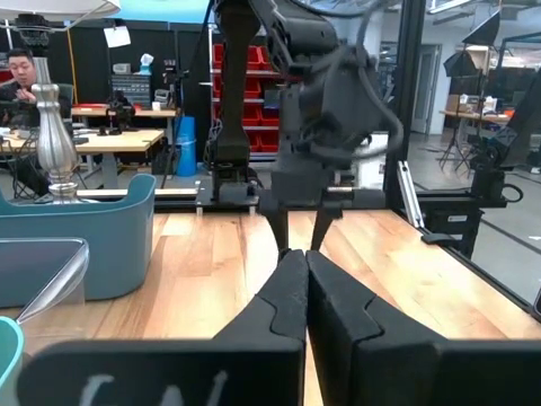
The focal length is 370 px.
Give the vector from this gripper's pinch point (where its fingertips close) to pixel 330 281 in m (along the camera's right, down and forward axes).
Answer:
(0.003, -0.002, -0.027)

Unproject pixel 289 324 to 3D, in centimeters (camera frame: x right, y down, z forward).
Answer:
(0.3, 2.1, 6.4)

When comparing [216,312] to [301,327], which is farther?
[216,312]

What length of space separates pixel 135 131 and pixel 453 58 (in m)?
3.90

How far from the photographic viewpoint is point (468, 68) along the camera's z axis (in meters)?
4.44

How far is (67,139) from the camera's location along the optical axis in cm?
61.5

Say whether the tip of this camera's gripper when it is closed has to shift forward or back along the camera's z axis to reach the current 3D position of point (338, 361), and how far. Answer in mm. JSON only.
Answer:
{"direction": "back", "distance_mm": 39}

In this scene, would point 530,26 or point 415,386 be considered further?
point 530,26

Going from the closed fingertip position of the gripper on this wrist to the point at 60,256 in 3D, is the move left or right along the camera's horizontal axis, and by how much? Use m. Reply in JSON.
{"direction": "left", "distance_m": 0.228}

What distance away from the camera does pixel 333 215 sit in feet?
1.30

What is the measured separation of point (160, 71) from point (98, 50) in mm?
711

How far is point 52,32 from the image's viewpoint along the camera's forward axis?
57.5 centimetres

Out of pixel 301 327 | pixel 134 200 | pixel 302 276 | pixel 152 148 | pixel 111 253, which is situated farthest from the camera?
pixel 152 148

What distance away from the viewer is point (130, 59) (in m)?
4.28

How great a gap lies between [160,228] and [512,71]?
5140mm

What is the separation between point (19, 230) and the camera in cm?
37.4

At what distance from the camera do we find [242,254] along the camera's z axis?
572 mm

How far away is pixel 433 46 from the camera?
460.2 centimetres

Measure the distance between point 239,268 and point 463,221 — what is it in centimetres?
57.2

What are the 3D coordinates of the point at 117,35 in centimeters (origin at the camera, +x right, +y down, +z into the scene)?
(-175.4, -191.9, 418.8)

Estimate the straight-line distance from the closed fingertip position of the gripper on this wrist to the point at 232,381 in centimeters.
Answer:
7.6

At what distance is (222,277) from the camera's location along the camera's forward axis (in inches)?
19.71

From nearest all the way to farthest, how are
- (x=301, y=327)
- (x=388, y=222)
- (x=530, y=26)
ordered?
(x=301, y=327), (x=388, y=222), (x=530, y=26)

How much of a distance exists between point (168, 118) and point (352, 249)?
13.154 ft

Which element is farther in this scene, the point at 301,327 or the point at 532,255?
the point at 532,255

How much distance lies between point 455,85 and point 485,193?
4.37 m

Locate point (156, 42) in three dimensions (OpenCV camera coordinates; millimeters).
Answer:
(-1347, -1887, 4297)
